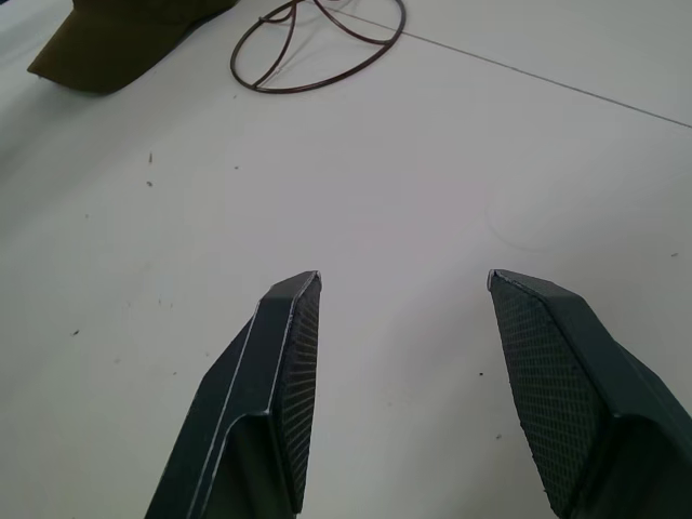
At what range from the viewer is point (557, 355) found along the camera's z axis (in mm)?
69

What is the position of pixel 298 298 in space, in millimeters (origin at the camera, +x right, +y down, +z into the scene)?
(-8, 7, 79)

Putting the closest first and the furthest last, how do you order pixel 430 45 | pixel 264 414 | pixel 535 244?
pixel 264 414 → pixel 535 244 → pixel 430 45

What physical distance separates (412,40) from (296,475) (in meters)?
0.342

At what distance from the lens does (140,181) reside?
1.106 ft

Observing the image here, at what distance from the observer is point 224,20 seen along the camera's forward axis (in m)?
0.444

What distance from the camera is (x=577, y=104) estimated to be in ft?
0.839

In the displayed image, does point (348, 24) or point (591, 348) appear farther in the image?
point (348, 24)

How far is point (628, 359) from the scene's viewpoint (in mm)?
64

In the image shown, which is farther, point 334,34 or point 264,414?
point 334,34

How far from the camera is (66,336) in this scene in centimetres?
26.1

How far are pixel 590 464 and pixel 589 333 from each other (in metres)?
0.019

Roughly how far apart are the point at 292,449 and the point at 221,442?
0.014m

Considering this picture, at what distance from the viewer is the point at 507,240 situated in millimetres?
212

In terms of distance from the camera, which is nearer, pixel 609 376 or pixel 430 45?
pixel 609 376

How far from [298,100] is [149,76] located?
19.1 cm

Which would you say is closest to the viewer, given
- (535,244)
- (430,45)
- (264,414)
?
(264,414)

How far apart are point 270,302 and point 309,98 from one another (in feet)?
0.931

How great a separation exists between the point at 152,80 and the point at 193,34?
7.4 centimetres

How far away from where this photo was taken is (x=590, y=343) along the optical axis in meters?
0.066

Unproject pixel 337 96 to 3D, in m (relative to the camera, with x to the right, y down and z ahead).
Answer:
(-0.001, -0.122, 0.322)

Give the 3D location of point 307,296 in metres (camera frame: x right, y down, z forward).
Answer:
(-0.006, 0.008, 0.085)

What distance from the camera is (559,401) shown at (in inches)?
2.70
